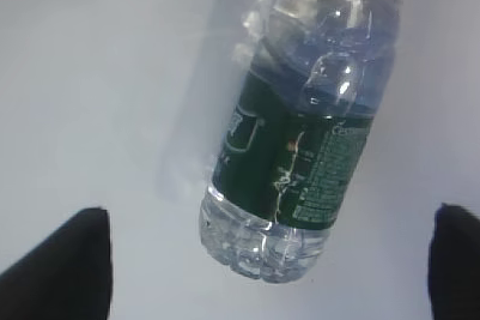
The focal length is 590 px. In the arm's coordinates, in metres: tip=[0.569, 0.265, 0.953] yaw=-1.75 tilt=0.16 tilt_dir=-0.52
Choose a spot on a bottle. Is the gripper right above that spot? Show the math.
Bottle: pixel (314, 102)
Going straight down, the gripper lands at: (250, 103)
Gap right in the image ≈ 0.025 m
Gap up in the image ≈ 0.003 m
Image right, in the arm's axes = (cos(yaw), sin(yaw)) = (cos(-1.75), sin(-1.75)) = (-0.178, -0.984)
Image up, in the arm's axes = (-sin(yaw), cos(yaw)) = (0.984, -0.178)
Move = gap right × image right + gap up × image up = 0.025 × (-0.178, -0.984) + 0.003 × (0.984, -0.178) = (-0.001, -0.025) m
New position = tip + move = (0.569, 0.265) + (-0.001, -0.025) = (0.568, 0.240) m
Length of the move = √((-0.001)² + (-0.025)²) = 0.025 m
Lined up (within 0.02 m)? 0.025 ≥ 0.02, so no
